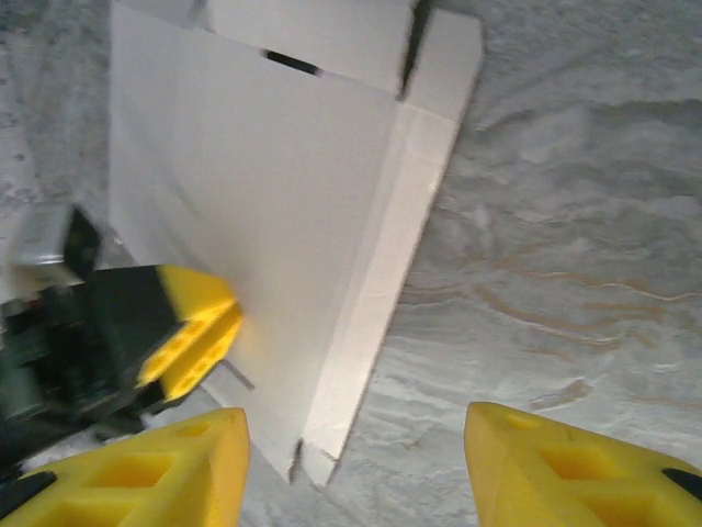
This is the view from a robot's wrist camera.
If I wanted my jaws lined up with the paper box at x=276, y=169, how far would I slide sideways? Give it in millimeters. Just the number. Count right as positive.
-43

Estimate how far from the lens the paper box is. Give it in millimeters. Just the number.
240

